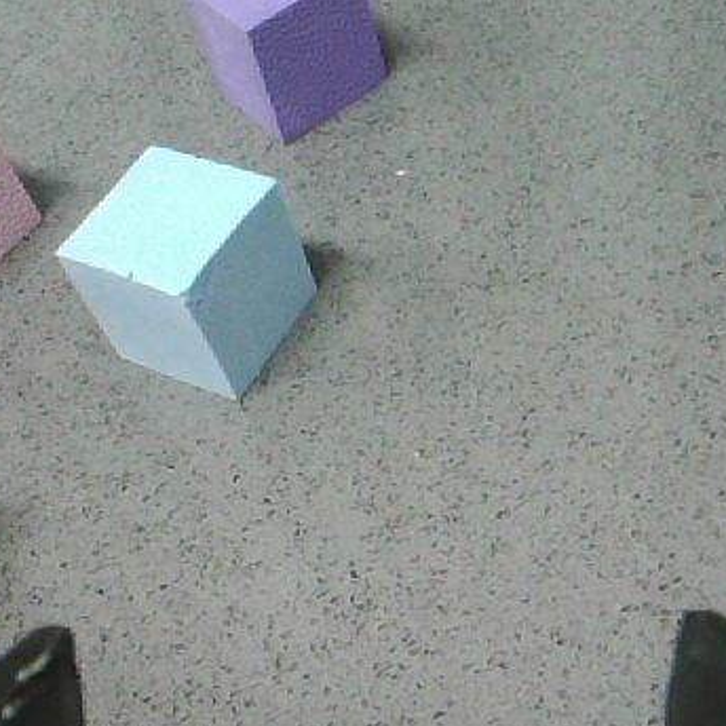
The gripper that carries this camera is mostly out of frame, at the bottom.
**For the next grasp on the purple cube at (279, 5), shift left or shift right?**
Left

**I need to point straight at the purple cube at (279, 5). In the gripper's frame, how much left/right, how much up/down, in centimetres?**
4.4 cm to the left; 7.7 cm up

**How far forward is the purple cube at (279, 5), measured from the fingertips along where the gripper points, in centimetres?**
36.4 cm

